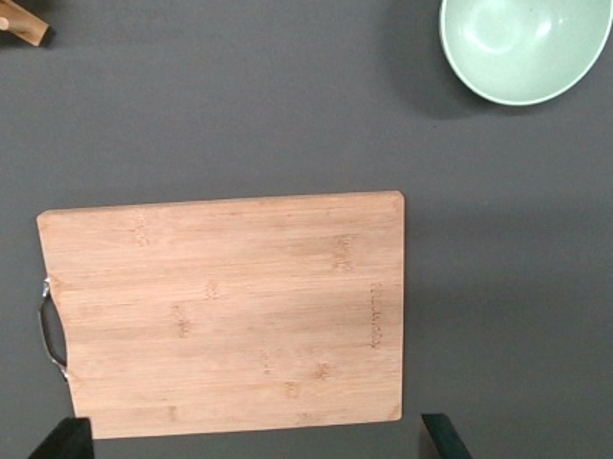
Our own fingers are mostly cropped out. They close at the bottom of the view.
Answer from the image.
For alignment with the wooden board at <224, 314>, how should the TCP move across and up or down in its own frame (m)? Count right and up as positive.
-0.055, -0.040
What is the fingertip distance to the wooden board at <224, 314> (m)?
0.370
